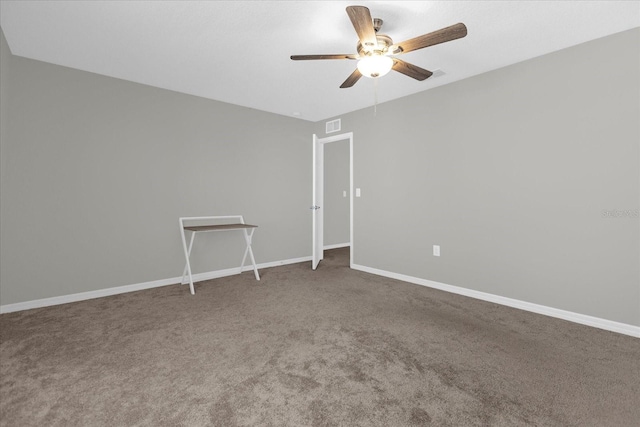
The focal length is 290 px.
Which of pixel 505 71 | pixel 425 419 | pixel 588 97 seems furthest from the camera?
pixel 505 71

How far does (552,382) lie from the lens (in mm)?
1699

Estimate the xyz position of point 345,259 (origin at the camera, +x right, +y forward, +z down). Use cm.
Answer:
(45, 516, 81)

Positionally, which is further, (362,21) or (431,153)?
(431,153)

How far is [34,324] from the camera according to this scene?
8.04 feet

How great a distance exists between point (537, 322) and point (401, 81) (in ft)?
8.96

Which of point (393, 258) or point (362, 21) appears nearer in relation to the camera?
point (362, 21)

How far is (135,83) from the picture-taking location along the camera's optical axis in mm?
3377

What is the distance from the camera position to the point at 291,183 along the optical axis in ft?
15.8

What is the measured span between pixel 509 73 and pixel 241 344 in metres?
3.48

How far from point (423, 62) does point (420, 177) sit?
4.34 feet

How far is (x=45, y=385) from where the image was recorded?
1640 millimetres

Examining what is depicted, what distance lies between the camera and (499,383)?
1683 mm

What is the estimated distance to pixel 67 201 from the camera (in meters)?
2.99

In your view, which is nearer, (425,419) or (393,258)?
(425,419)

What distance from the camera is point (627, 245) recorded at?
92.0 inches

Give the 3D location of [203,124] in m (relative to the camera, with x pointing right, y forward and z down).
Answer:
(-1.55, 3.90, -1.19)

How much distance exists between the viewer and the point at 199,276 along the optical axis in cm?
385

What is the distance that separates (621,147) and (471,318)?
6.02 ft

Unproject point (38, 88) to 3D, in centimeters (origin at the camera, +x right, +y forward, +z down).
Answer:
(-273, 284, -121)

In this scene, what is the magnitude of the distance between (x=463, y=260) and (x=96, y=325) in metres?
3.59

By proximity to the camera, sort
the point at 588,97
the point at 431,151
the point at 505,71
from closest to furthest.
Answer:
1. the point at 588,97
2. the point at 505,71
3. the point at 431,151

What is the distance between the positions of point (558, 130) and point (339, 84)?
87.1 inches
